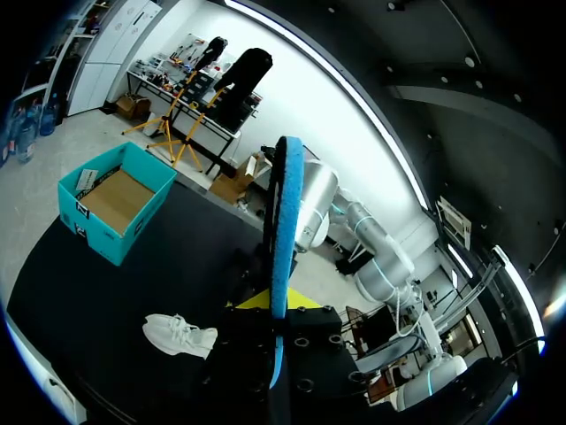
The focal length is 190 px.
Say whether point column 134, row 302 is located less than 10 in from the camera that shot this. no
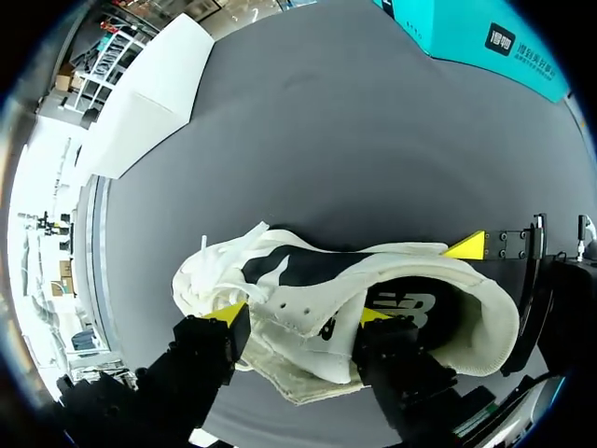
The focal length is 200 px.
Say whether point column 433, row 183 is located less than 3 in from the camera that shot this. no
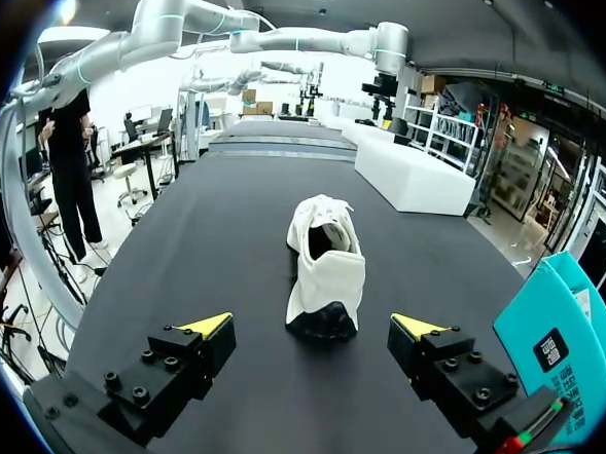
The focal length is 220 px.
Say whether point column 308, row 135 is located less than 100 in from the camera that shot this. yes
